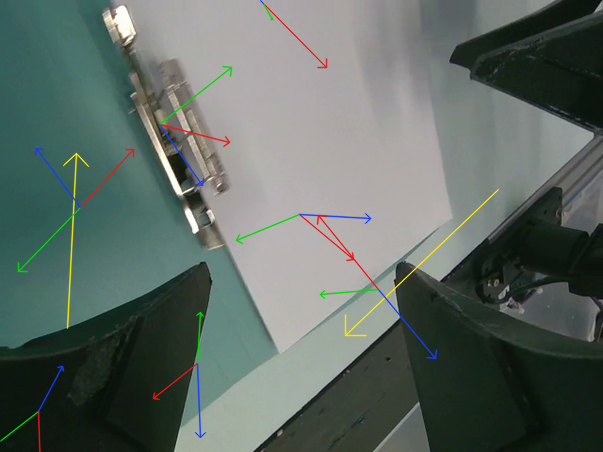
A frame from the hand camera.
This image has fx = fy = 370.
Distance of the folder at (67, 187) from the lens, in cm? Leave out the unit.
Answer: 17.5
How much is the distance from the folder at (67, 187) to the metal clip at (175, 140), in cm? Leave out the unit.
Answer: 5.6
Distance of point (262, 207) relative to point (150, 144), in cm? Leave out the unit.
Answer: 7.8
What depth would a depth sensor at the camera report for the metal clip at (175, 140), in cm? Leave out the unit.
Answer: 19.3
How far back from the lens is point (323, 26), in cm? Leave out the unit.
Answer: 23.8
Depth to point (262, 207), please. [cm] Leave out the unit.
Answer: 24.1
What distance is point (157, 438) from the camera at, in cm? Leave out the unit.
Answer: 9.8
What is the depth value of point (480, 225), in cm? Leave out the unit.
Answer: 41.2
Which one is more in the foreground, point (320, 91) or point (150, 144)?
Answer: point (150, 144)
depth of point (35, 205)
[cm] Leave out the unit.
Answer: 16.9
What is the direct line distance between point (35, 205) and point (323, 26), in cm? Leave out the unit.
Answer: 19.6
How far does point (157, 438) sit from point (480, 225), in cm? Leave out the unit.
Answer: 39.8
